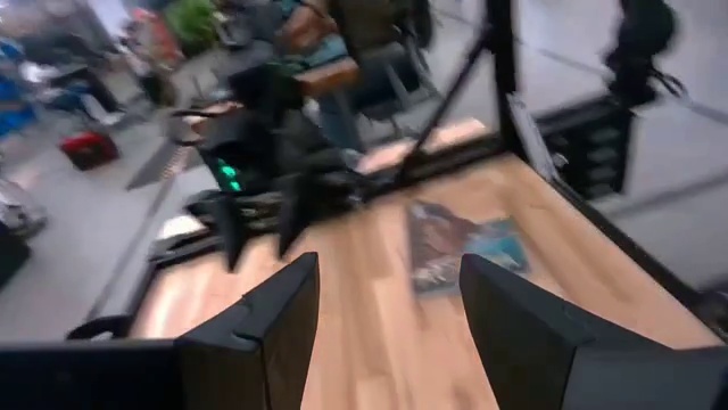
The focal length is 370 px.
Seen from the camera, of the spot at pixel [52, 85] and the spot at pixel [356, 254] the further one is the spot at pixel [52, 85].
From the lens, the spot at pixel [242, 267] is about 657 mm away.
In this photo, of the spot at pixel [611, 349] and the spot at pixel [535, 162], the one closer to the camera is the spot at pixel [611, 349].
